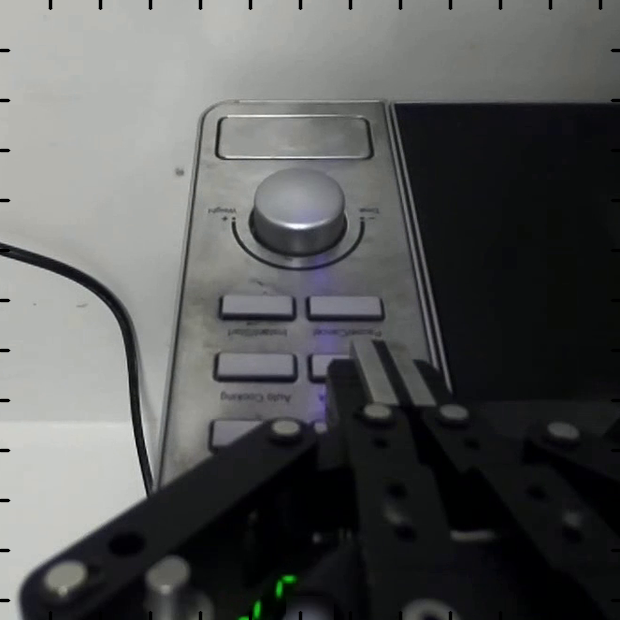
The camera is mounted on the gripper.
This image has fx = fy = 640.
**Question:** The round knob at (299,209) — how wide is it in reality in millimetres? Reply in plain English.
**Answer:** About 31 mm across.

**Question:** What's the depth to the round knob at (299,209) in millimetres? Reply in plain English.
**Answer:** That's 209 mm.

